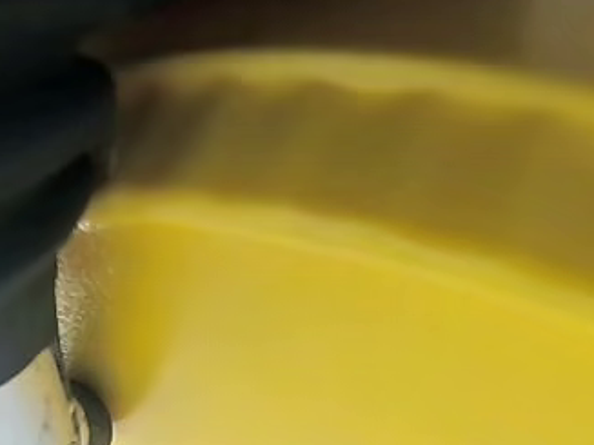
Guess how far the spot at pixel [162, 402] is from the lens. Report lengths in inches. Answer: 4.1
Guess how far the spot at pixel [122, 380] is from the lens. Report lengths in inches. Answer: 4.1
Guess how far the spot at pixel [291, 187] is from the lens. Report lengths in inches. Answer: 2.5
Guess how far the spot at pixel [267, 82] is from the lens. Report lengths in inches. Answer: 2.7
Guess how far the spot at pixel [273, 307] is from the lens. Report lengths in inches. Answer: 3.1
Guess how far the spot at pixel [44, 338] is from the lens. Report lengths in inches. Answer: 2.8
